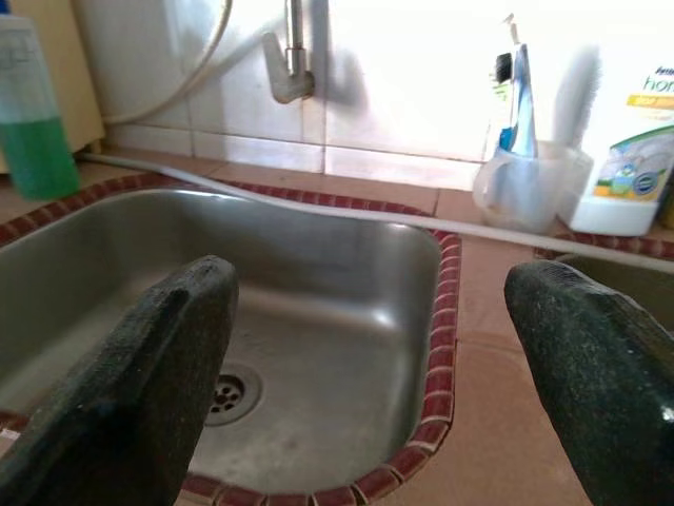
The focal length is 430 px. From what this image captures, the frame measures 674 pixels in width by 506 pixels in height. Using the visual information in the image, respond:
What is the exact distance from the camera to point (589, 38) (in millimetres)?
388

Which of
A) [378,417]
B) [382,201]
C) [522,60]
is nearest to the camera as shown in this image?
[522,60]

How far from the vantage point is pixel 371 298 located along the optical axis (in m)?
0.474

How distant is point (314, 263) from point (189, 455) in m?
0.406

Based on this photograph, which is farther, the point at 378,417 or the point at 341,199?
the point at 341,199

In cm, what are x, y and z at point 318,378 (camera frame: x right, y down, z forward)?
(-1.6, 13.7, 43.8)

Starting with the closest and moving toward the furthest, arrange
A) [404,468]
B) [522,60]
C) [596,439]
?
[596,439], [404,468], [522,60]

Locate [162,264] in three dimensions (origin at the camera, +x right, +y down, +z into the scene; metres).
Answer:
(-0.213, 0.021, 0.524)

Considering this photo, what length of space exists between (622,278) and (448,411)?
10.29 inches

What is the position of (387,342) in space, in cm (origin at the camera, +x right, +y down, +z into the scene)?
(5.7, 10.3, 45.5)

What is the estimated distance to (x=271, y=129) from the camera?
520mm

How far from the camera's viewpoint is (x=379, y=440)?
0.371m

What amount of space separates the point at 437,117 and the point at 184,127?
1.055 ft

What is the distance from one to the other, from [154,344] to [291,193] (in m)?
0.415

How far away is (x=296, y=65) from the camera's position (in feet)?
1.420

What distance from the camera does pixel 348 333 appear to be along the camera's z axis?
0.483 meters

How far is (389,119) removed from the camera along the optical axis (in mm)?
477

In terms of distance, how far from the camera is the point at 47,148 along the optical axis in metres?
0.418

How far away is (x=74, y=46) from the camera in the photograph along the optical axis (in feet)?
1.633

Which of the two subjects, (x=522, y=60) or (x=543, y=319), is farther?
(x=522, y=60)

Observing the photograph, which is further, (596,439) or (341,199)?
(341,199)

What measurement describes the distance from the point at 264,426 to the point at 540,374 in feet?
1.174

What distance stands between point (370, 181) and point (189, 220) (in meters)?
0.220
